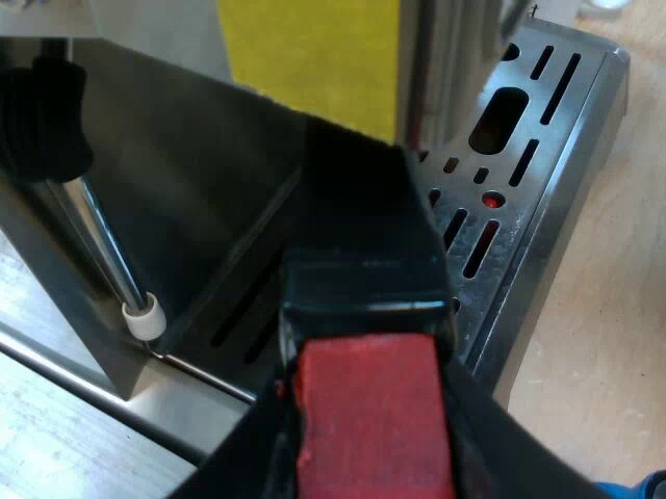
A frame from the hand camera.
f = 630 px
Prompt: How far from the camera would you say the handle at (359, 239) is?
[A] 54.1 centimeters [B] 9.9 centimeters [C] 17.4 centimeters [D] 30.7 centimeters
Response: B

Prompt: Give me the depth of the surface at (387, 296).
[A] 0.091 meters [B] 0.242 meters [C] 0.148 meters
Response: A

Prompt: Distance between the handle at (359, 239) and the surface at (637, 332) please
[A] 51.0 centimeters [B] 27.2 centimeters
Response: B

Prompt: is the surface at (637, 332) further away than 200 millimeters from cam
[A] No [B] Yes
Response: B

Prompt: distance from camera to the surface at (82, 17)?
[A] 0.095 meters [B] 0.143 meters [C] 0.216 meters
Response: A

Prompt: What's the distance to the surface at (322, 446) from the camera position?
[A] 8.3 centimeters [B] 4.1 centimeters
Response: A

